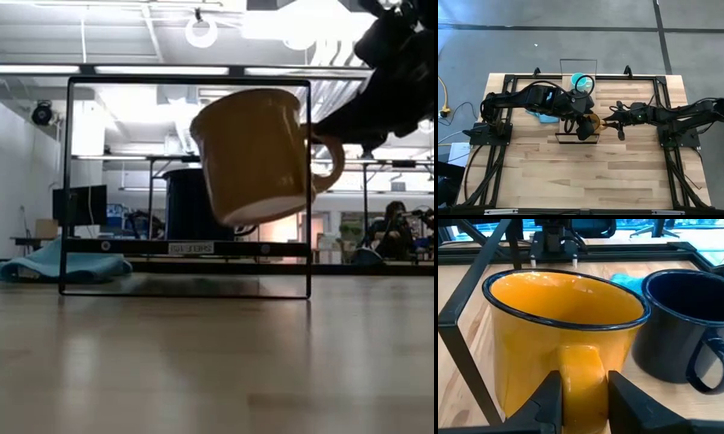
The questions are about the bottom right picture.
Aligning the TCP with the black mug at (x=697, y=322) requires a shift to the right.
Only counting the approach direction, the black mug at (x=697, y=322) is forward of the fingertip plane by 8 cm.
